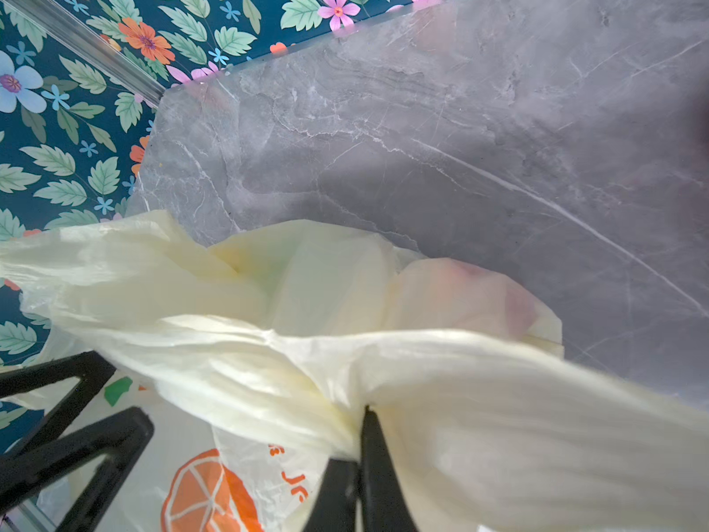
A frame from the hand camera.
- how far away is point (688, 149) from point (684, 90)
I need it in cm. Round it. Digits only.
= 5
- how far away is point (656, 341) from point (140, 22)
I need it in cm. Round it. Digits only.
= 79
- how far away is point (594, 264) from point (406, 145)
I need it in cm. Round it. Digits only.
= 21
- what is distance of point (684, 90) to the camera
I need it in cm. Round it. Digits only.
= 23
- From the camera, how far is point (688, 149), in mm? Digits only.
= 223
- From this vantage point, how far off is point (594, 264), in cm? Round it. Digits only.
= 23
